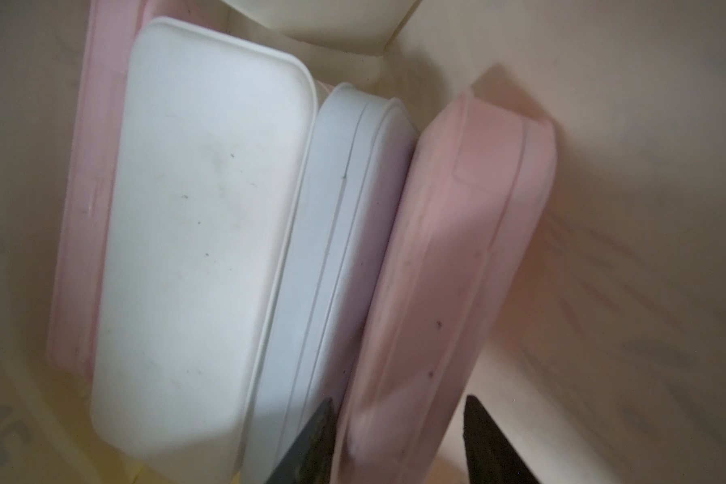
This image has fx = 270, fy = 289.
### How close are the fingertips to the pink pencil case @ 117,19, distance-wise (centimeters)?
17.1

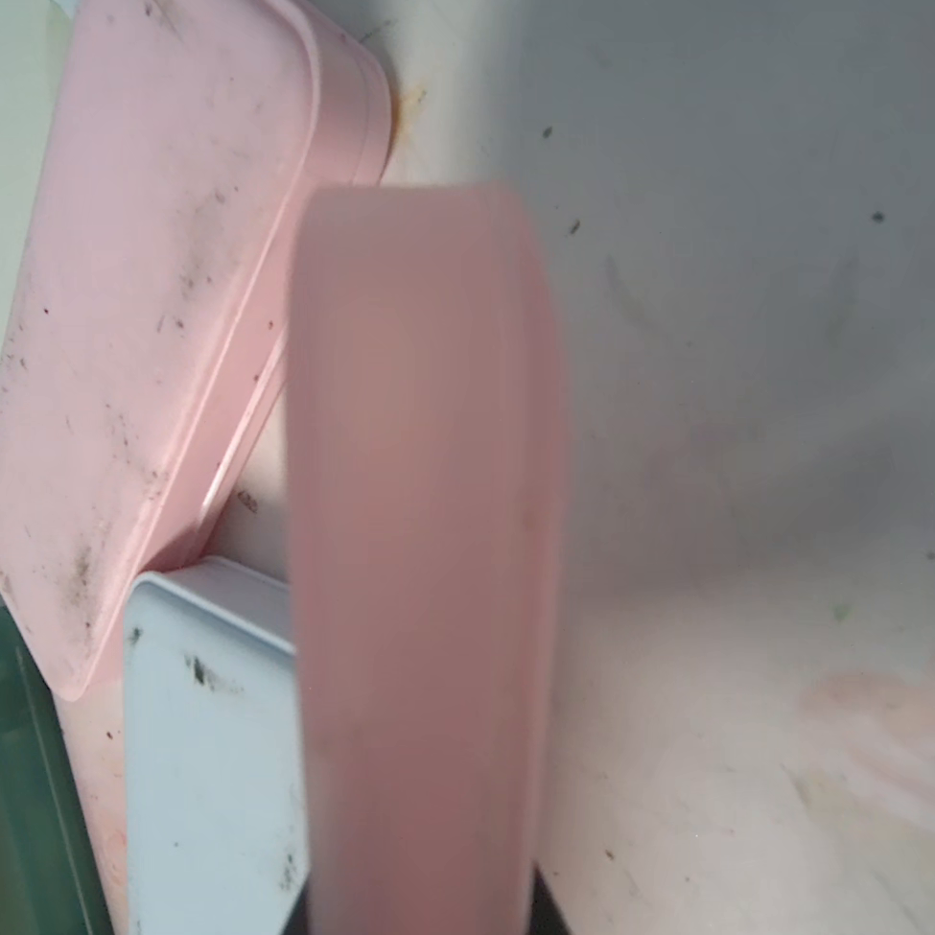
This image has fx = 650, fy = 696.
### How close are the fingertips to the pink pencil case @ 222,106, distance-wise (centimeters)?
13.4

